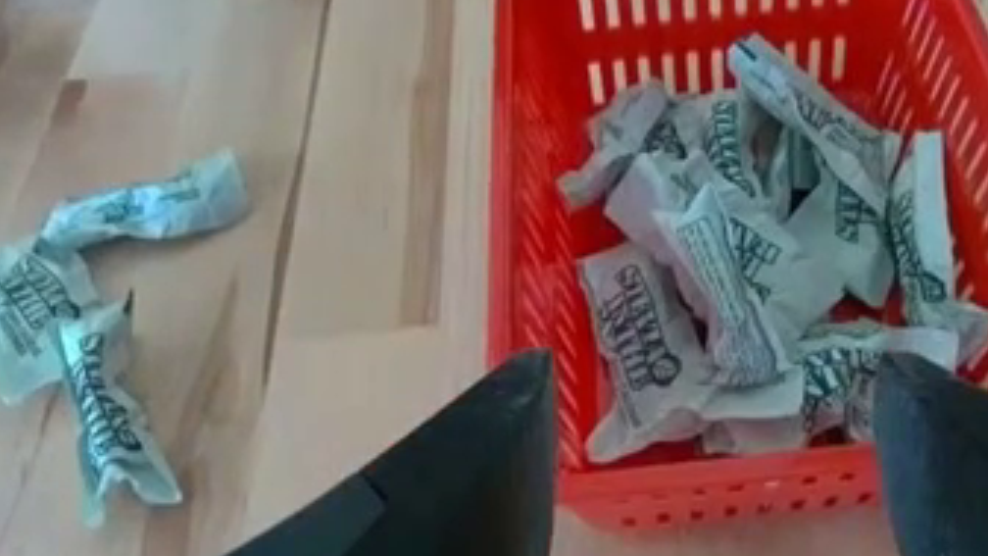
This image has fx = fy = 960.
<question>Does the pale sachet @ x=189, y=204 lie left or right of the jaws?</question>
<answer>left</answer>
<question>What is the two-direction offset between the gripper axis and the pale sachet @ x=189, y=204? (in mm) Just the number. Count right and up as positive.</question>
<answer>(-135, -29)</answer>
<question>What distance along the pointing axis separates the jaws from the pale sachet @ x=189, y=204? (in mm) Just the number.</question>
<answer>156</answer>
